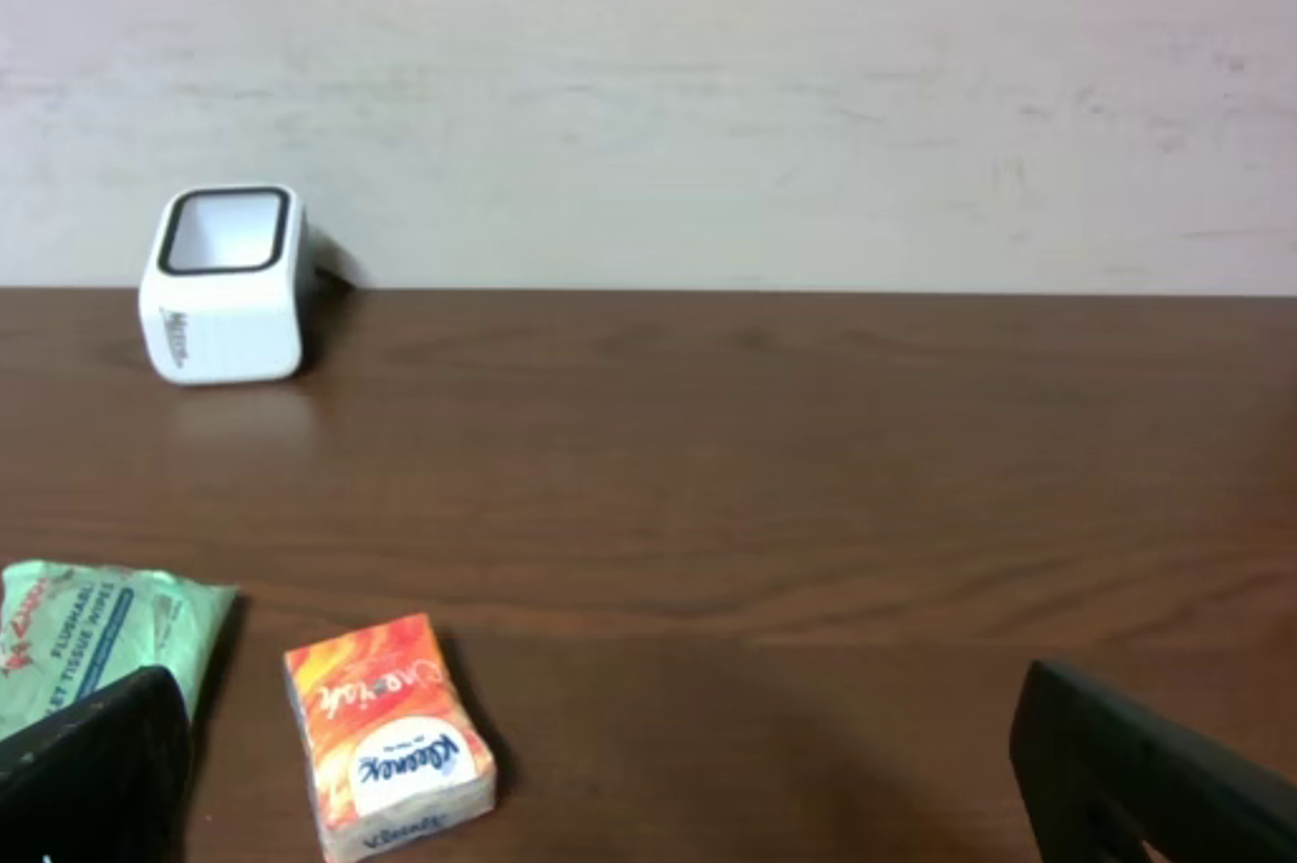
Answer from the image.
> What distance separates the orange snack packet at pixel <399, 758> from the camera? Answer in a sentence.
The orange snack packet at pixel <399, 758> is at a depth of 24.2cm.
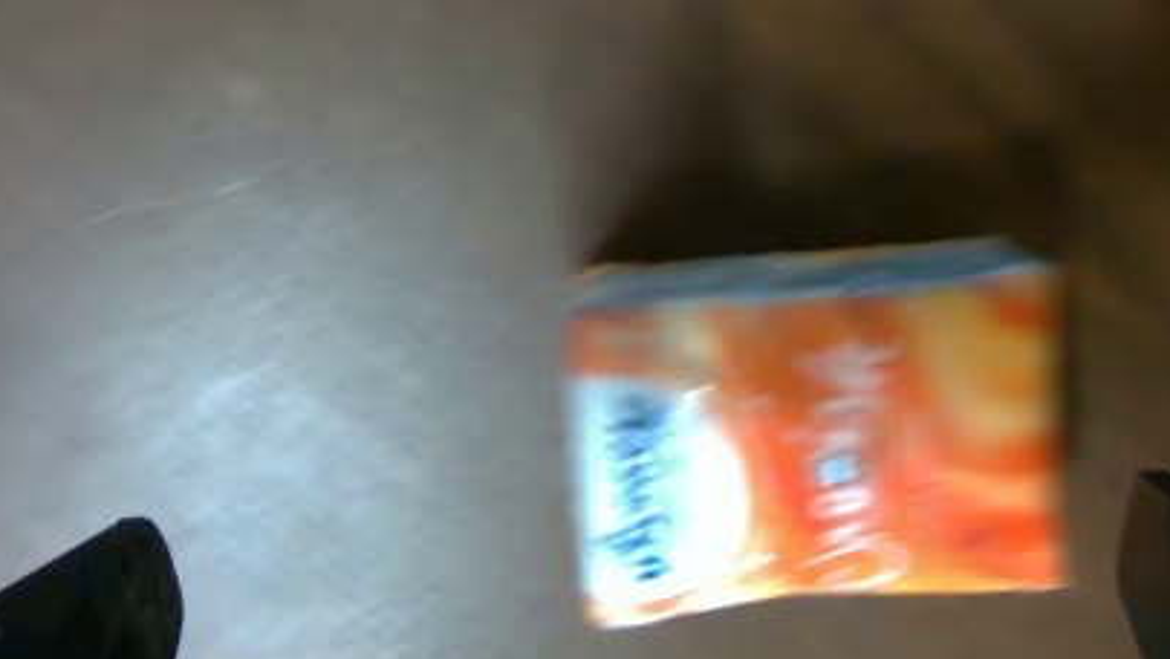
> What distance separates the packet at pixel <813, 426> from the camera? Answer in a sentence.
The packet at pixel <813, 426> is at a depth of 13.6cm.
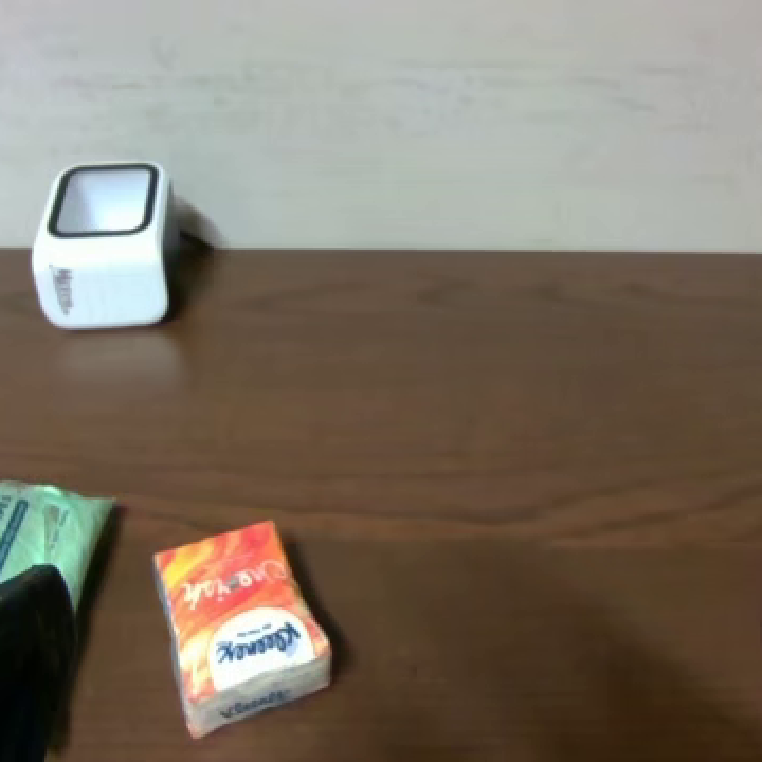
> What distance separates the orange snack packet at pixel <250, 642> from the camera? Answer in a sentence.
The orange snack packet at pixel <250, 642> is at a depth of 24.2cm.
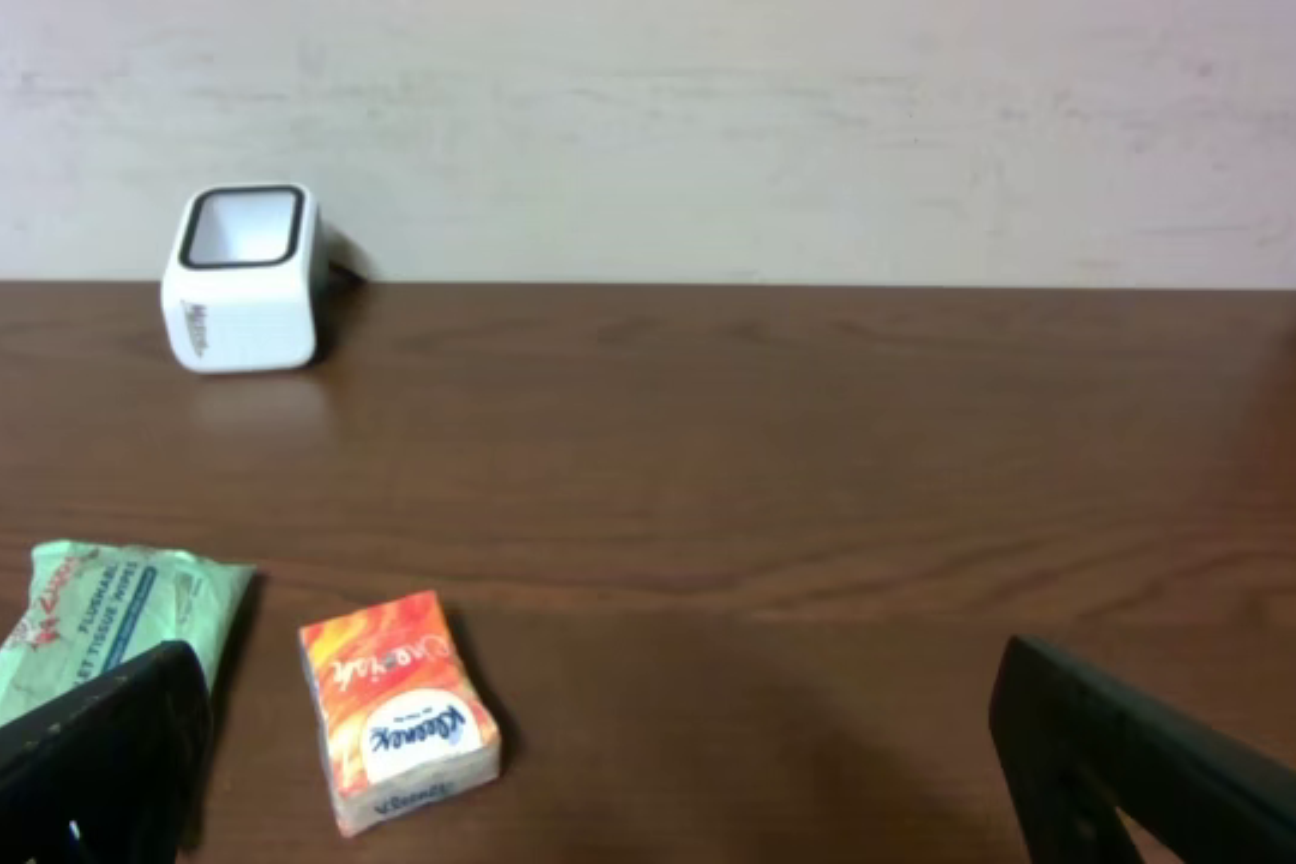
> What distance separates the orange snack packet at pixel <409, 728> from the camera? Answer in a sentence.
The orange snack packet at pixel <409, 728> is at a depth of 24.2cm.
